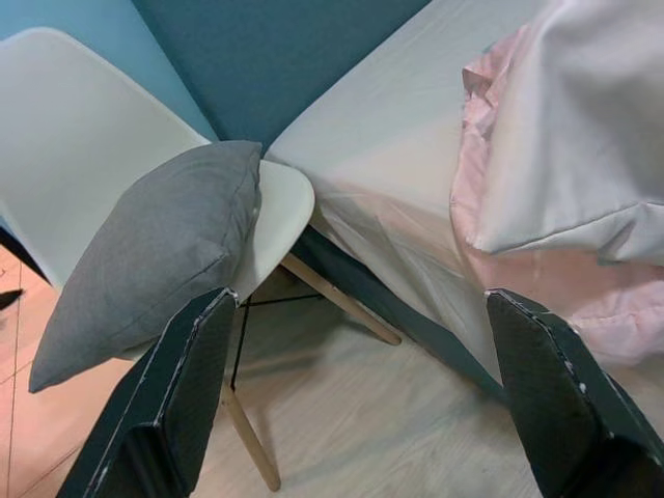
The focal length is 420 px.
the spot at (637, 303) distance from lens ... 0.26 m
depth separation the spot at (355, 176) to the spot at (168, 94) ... 0.21 m
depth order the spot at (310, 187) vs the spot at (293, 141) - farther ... the spot at (293, 141)
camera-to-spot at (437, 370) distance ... 0.78 m
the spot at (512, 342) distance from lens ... 0.10 m
